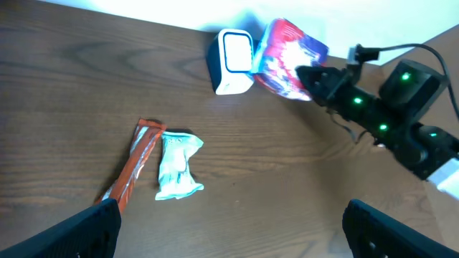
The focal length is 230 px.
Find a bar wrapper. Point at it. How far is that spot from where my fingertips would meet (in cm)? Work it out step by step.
Where the fingertips would meet: pixel (228, 211), depth ~ 9.5 cm
Bar wrapper: pixel (289, 49), depth ~ 44.2 cm
Ahead = object depth - fingertip depth = 44.2 - 9.5 = 34.7 cm
Right of the fingertips ~ 11.1 cm
Down from the fingertips ~ -18.5 cm
Total distance = sqrt(ahead**2 + right**2 + down**2) = sqrt(34.7**2 + 11.1**2 + (-18.5)**2) = 40.9 cm
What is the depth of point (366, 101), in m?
0.40
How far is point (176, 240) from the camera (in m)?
0.40
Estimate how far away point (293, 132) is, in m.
0.61
